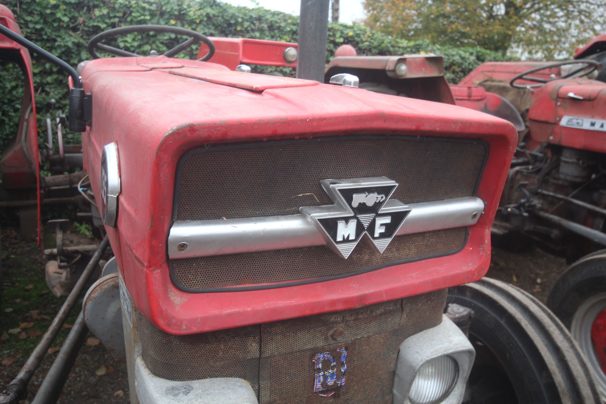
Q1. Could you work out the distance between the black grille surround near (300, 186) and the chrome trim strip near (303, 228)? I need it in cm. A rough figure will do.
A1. about 7cm

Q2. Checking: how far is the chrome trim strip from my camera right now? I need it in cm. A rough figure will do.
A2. about 101cm

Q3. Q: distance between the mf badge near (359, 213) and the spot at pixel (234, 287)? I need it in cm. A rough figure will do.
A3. about 23cm

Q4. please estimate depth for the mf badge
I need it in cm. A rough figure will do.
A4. about 102cm

